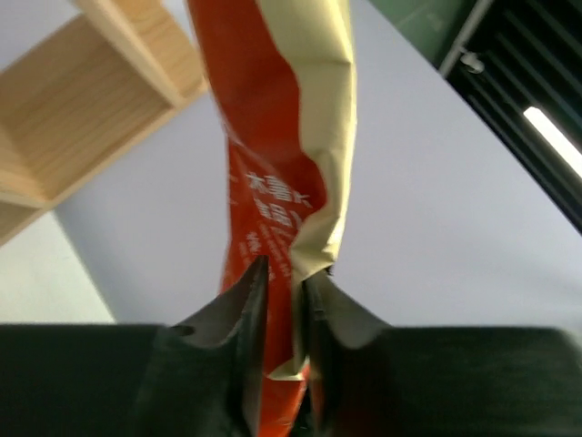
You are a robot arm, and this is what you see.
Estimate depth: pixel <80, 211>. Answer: 907 mm.
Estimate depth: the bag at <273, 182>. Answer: 134 mm.
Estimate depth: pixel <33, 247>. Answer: 701 mm.
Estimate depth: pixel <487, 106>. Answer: 2519 mm.
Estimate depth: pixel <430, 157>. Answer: 822 mm.
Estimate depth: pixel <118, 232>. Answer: 886 mm.
